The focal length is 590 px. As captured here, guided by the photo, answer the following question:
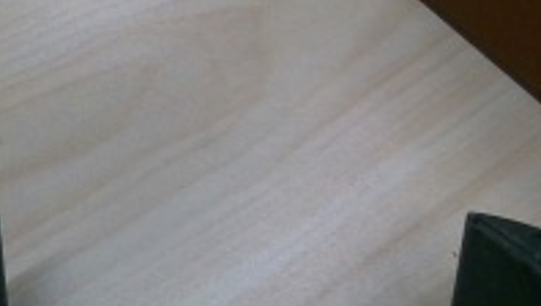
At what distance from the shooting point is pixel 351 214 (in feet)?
0.387

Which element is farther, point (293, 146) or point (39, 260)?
point (293, 146)

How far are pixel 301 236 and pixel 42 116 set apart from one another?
59 mm

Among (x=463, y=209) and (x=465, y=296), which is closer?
(x=465, y=296)

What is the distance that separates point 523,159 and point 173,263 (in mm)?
75

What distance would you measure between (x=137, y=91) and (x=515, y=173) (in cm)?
7.9

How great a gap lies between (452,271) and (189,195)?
51 millimetres

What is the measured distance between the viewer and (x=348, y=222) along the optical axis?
0.117 metres

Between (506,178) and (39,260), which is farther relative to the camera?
(506,178)

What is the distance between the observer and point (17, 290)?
0.325ft

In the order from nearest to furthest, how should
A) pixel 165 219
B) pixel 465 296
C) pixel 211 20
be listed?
pixel 465 296 → pixel 165 219 → pixel 211 20

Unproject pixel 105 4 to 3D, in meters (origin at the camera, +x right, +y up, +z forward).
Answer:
(-0.039, 0.036, 0.140)

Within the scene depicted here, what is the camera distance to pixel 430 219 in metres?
0.120

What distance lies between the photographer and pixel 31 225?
0.107m

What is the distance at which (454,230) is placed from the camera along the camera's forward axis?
119 millimetres

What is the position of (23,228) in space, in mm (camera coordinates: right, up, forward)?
(-47, -14, 106)

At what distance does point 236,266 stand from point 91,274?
0.027 meters

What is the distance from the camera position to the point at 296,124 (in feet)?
0.420

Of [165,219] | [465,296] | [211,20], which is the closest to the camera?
[465,296]

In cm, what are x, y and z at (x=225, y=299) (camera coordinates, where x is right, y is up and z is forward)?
(-0.8, -2.6, 10.4)

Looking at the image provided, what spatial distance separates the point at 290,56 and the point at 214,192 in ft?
0.131

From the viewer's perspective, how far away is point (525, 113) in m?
0.138

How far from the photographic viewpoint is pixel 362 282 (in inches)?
4.34
